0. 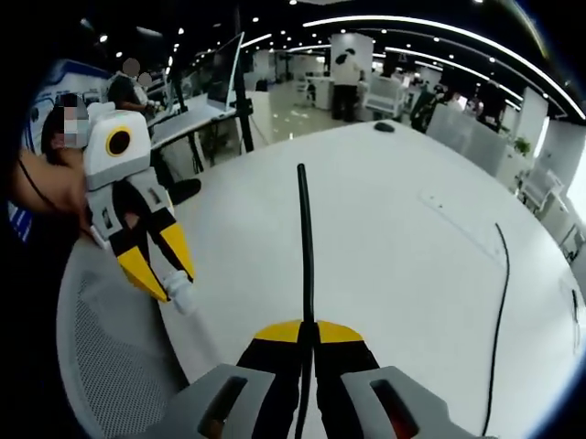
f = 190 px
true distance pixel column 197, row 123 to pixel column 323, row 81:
376.9cm
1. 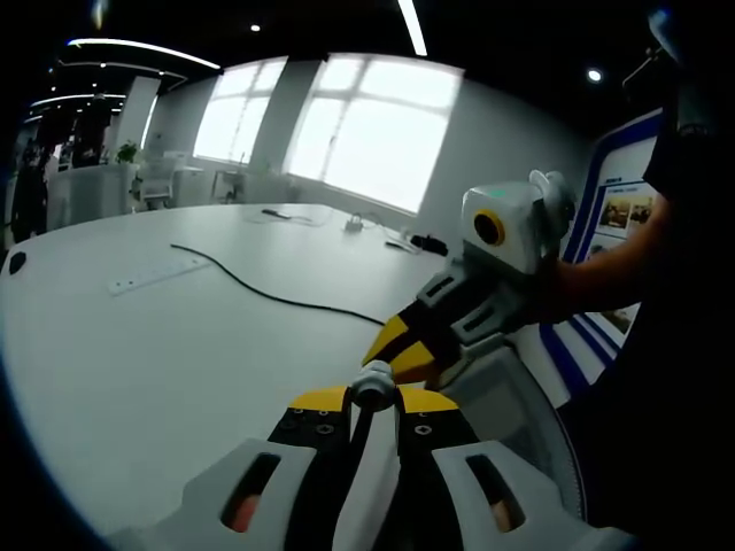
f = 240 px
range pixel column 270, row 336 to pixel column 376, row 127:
262.6cm
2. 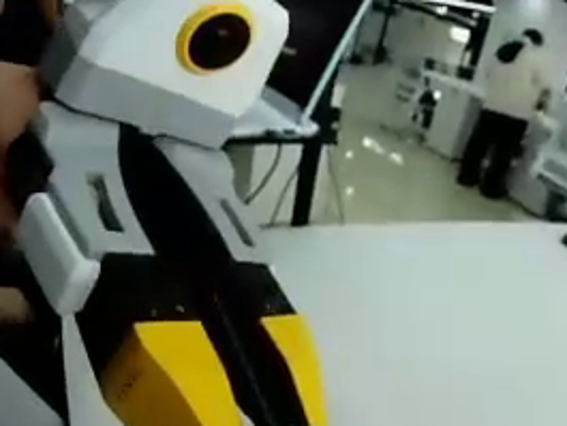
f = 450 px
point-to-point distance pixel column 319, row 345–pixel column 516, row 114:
318.1cm
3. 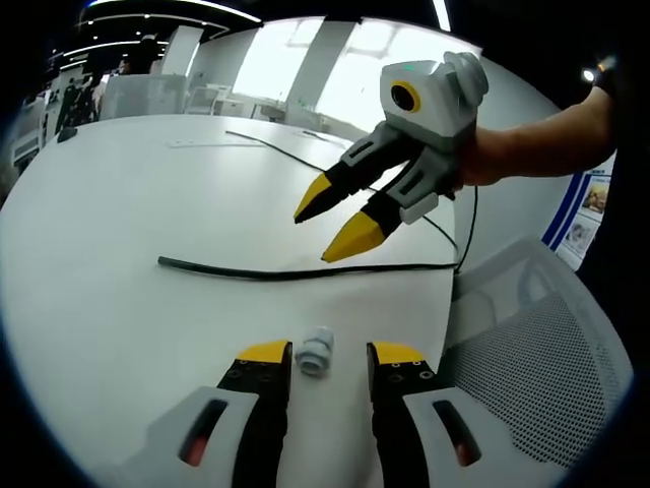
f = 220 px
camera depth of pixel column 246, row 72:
323.8cm
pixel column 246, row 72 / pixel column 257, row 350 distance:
520.8cm
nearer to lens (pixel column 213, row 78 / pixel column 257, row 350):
Pixel column 257, row 350
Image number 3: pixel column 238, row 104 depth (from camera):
279.6cm
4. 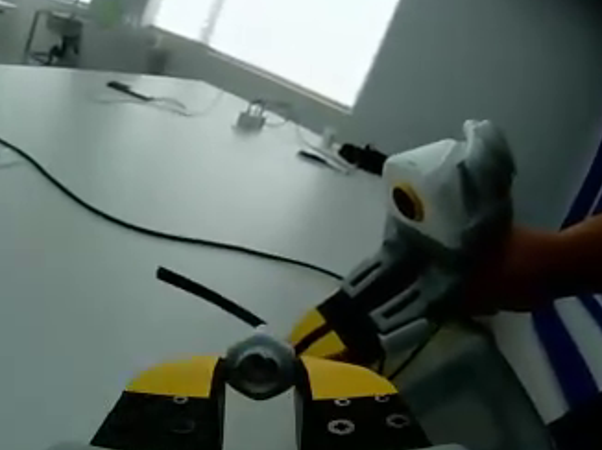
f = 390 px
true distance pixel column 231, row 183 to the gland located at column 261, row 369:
75.2cm
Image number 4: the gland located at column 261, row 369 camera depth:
11.8cm
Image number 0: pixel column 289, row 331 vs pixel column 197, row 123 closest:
Pixel column 289, row 331
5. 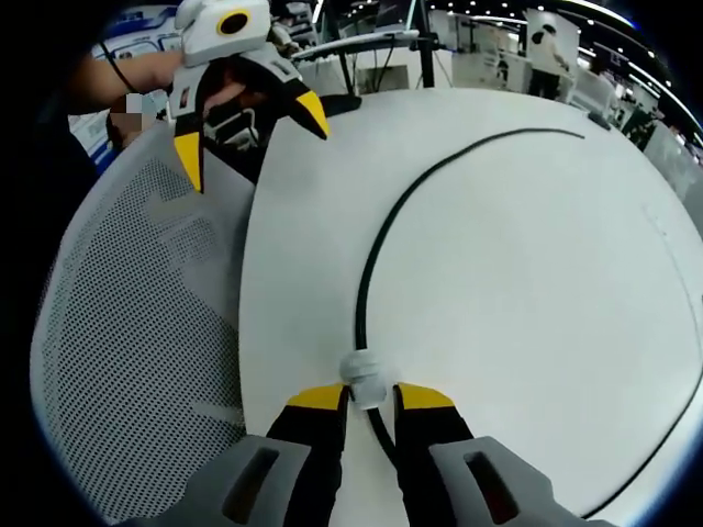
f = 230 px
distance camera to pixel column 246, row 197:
24.9cm
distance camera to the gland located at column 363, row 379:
11.0cm
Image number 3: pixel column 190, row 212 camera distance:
20.5cm
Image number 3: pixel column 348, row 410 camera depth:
11.0cm
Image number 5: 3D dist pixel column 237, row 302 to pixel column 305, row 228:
9.4cm
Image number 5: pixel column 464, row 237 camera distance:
16.6cm
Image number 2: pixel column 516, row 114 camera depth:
299.2cm
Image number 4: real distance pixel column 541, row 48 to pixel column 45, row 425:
266.3cm
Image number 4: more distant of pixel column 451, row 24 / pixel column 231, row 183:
Pixel column 451, row 24
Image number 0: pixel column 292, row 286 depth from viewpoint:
26.8cm
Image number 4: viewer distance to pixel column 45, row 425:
21.8cm
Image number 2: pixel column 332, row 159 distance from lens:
348.3cm
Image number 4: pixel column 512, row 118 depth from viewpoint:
206.8cm
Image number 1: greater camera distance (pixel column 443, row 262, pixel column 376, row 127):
Pixel column 376, row 127
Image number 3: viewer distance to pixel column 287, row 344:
10.4cm
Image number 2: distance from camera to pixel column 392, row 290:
54.2cm
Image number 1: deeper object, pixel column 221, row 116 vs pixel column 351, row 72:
Pixel column 221, row 116
